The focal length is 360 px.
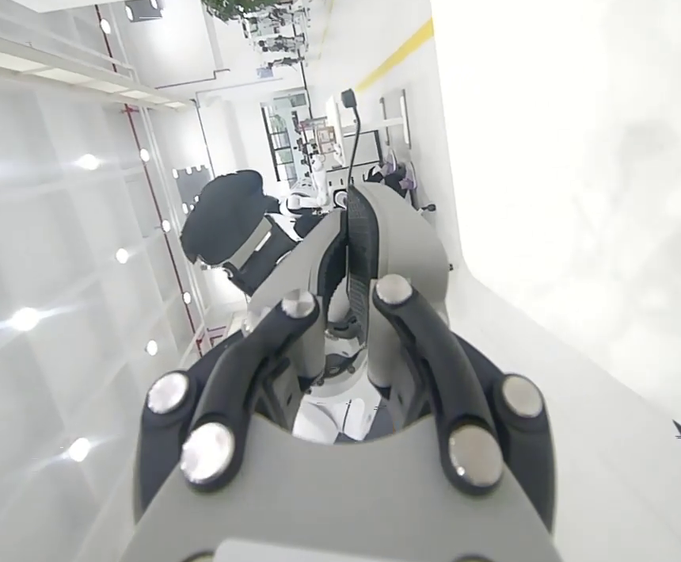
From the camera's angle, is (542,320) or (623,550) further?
(623,550)

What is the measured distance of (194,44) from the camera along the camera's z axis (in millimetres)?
6110

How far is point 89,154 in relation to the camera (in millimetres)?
5665

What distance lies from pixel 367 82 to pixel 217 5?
297.4 centimetres

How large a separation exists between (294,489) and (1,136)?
650.6 cm

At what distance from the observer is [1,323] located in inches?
172.78

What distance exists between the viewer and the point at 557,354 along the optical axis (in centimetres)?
165.9

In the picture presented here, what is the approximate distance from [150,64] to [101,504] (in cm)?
706.1

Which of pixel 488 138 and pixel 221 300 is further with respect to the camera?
pixel 221 300

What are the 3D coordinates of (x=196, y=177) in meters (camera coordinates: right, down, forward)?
(-3.030, -2.218, 7.162)

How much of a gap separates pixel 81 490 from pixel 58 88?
5.69m

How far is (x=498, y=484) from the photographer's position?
0.06 metres

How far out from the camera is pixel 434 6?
0.47 metres

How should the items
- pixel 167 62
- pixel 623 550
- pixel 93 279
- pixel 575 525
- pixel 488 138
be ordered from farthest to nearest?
pixel 167 62
pixel 93 279
pixel 575 525
pixel 623 550
pixel 488 138

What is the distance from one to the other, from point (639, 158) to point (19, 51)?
6.27 m

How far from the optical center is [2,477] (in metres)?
4.30

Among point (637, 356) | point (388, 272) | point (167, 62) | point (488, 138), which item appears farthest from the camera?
point (167, 62)

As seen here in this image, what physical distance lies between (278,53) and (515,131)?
23.607 feet

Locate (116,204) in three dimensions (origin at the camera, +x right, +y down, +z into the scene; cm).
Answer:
(-393.8, -137.8, 610.9)

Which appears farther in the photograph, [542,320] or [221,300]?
[221,300]

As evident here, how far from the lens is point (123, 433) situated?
18.953 feet

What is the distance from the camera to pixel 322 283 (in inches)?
4.07

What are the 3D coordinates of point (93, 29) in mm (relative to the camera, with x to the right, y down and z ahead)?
(-4178, -4202, 5216)
